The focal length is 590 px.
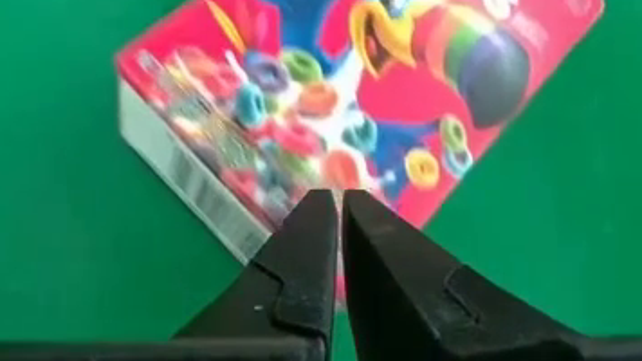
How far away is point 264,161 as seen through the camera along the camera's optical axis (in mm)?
121

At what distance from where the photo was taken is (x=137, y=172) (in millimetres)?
159

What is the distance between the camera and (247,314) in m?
0.06

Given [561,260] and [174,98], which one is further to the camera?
[561,260]

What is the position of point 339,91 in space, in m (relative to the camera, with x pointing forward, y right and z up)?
(0.130, 0.004, 0.020)

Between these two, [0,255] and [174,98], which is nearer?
[174,98]

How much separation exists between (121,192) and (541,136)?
0.14m

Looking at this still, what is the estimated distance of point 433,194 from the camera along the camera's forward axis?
13.0cm

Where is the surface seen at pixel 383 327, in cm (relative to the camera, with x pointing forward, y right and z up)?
(7.9, 0.8, -1.9)

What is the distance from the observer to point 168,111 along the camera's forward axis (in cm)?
11.8

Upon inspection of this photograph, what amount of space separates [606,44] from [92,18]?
0.600 ft

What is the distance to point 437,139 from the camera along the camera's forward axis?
0.13m

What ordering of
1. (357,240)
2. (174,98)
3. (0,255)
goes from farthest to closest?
1. (0,255)
2. (174,98)
3. (357,240)

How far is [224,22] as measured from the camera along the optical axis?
12.7 centimetres

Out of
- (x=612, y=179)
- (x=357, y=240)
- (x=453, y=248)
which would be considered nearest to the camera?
(x=357, y=240)

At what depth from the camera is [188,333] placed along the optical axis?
0.204 ft

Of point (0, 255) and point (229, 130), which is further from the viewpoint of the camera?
point (0, 255)

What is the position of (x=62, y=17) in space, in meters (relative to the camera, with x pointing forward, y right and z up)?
(0.165, -0.076, 0.048)

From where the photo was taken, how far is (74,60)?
0.533 feet

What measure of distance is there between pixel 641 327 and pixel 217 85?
15.2 cm

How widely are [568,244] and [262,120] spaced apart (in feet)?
0.39

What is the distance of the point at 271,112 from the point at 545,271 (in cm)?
10.8
